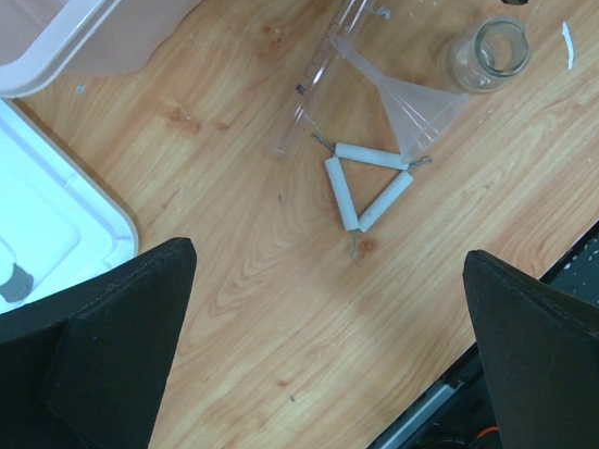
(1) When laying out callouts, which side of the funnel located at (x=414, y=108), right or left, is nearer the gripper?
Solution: left
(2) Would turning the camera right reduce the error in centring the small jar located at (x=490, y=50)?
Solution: yes
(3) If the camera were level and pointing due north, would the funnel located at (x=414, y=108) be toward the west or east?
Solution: east
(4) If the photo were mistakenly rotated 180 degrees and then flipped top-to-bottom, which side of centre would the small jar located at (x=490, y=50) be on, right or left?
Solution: left
